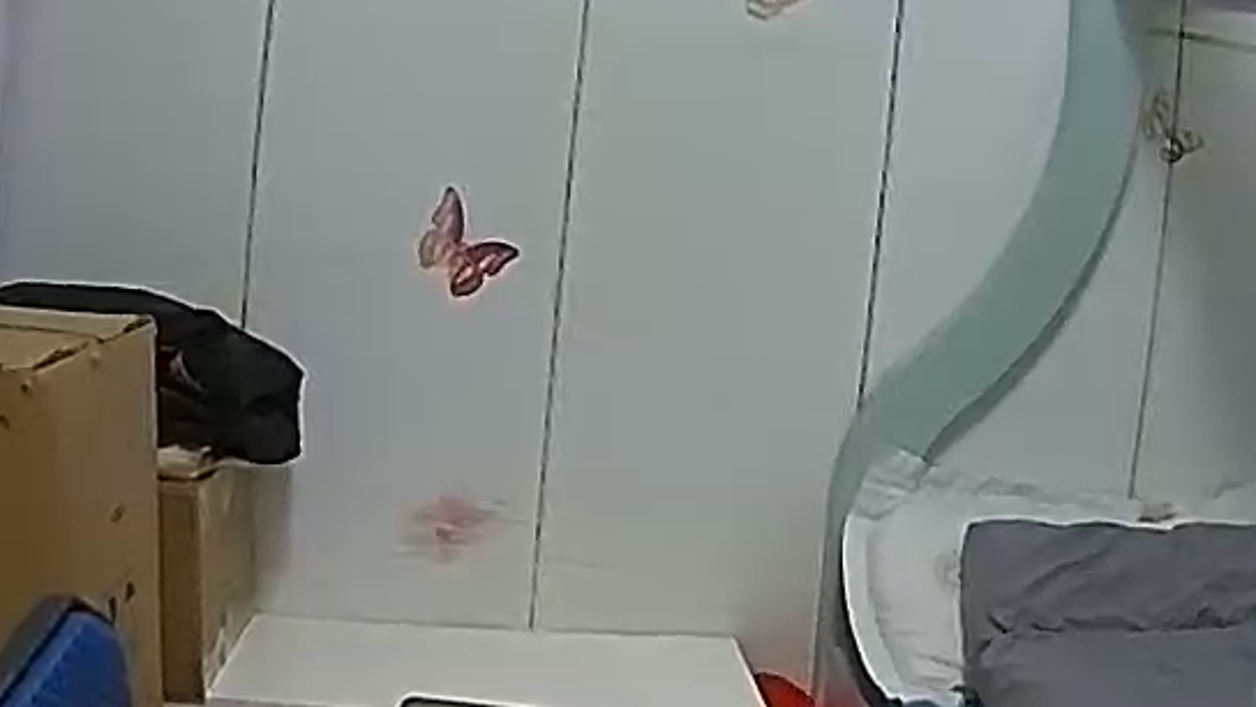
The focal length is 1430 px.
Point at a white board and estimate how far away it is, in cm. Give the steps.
Location: (726, 188)
Opposite edges: (582, 90), (885, 119)
Span in the image = √((885 − 582)² + (119 − 90)²) = 304 px
Real span ≈ 38.2 cm
Depth = focal length × real span ÷ span in the image = 1430 × 38.2 ÷ 304 = 179.7 cm
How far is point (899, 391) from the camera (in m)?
1.787
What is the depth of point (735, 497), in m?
1.797
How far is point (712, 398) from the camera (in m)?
1.789
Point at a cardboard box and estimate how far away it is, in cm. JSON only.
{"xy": [202, 502], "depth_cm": 142.8}
